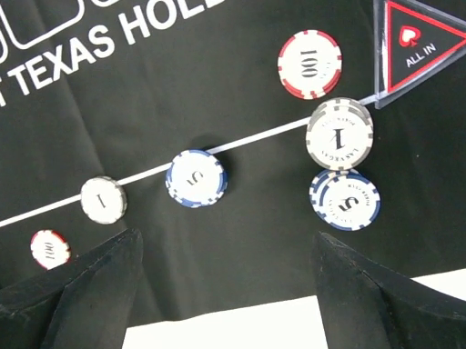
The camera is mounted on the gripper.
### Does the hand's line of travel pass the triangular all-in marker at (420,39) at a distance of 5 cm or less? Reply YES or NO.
NO.

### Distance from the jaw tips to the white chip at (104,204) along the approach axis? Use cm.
10.1 cm.

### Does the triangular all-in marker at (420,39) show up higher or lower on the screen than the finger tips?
Higher.

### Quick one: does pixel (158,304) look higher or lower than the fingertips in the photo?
Lower.

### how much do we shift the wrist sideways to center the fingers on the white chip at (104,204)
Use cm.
10.3 cm left.

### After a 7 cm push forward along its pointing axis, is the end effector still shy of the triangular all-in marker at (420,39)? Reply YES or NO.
YES.

